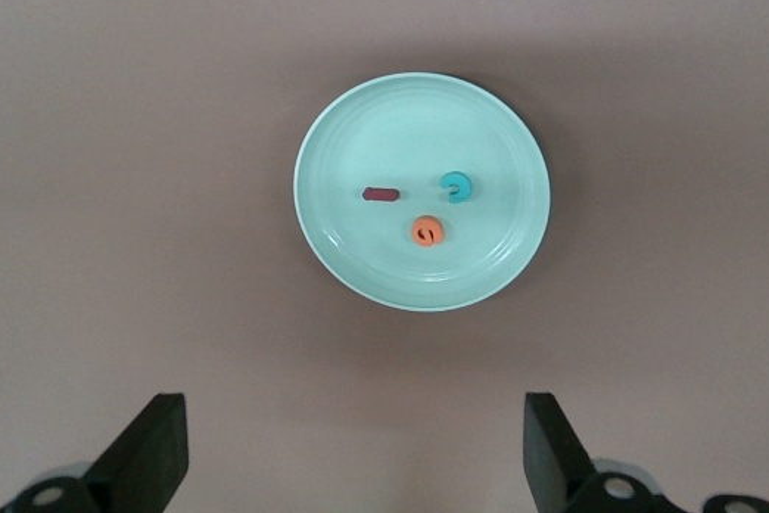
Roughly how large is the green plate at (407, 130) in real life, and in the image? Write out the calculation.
Physical size ≈ 19.6 cm
Opposite edges: (333, 102), (510, 280)
Size in the image = √((510 − 333)² + (280 − 102)²) = 251 px
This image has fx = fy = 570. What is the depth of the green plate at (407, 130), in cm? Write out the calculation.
Distance from the camera = focal length × physical size / size in the image = 570 × 19.6 / 251 = 44.5 cm
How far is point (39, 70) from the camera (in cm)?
47.5
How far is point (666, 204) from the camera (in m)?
0.44
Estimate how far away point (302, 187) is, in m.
0.45
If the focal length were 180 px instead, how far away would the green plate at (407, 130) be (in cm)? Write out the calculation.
Distance from the camera = focal length × physical size / size in the image = 180 × 19.6 / 251 = 14.1 cm
